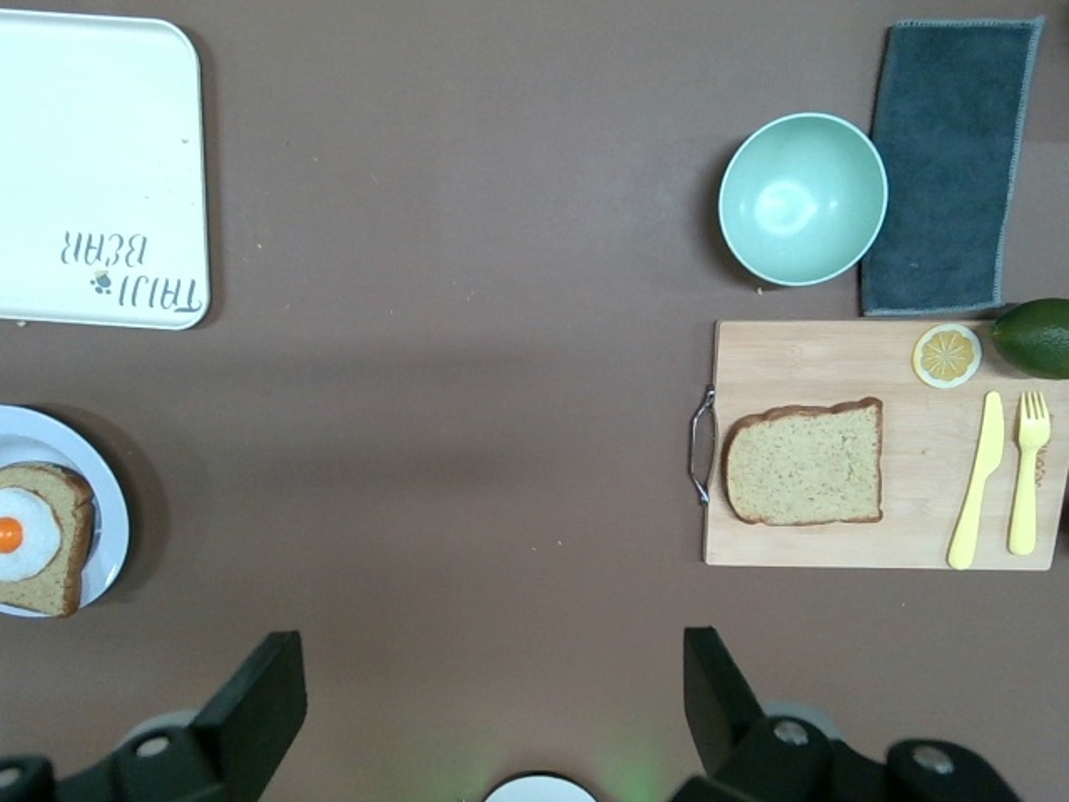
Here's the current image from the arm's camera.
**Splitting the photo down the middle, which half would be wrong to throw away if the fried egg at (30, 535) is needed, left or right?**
left

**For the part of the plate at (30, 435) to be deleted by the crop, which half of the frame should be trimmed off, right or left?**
left

